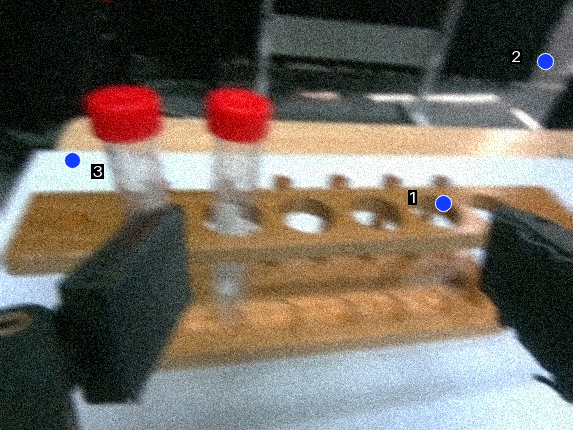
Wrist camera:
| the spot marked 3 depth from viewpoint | 0.305 m |
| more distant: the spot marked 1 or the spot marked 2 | the spot marked 2 |
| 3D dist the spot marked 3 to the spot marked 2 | 2.812 m |
